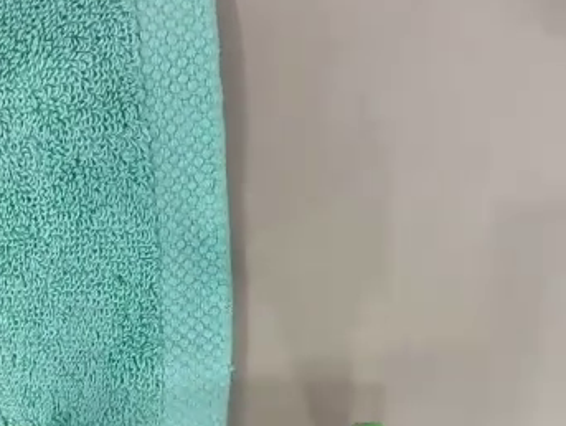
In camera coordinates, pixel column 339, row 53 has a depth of 0.13 metres.
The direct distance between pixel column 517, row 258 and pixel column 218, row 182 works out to 0.08 metres.
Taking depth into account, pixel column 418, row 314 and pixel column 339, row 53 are 0.07 metres apart.
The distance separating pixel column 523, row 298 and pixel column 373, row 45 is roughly 0.08 metres.
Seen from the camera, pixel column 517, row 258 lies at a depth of 0.15 metres.
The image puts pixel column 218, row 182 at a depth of 0.14 metres.
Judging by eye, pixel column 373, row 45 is 0.13 metres from the camera.
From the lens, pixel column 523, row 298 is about 0.15 metres away.
